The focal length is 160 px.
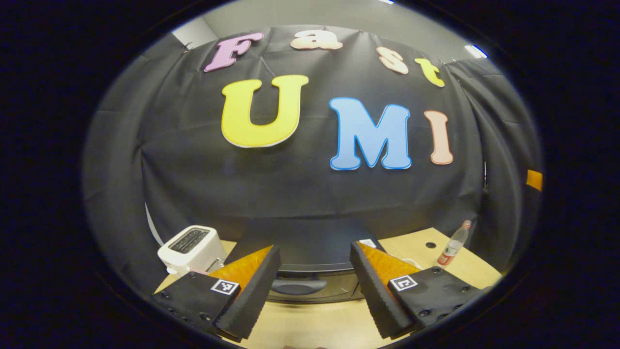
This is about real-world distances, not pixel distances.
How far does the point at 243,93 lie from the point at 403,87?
0.717 meters

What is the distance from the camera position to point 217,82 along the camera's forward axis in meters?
0.465

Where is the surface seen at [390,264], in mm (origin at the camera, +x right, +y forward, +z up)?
(60, 87, -75)

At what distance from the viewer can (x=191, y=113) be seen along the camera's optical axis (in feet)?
1.533

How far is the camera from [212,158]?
0.502 metres

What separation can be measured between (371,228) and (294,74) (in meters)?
0.789

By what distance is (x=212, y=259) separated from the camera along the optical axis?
0.330 metres

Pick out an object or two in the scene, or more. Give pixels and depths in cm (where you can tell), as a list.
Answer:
- white toaster (189, 248): 28.0 cm
- dark electric oven (310, 252): 29.2 cm
- red label (451, 245)

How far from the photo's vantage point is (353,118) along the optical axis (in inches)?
20.85

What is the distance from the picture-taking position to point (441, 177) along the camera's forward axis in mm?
572

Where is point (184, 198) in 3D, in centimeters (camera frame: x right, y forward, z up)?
(-55.9, 51.8, -10.8)

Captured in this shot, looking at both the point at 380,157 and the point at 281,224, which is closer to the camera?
the point at 281,224

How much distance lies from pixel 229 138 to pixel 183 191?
0.351 metres

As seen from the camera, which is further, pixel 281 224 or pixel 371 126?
pixel 371 126

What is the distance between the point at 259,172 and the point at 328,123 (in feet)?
1.045

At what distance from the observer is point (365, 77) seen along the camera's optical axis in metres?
0.502

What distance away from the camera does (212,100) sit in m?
0.474
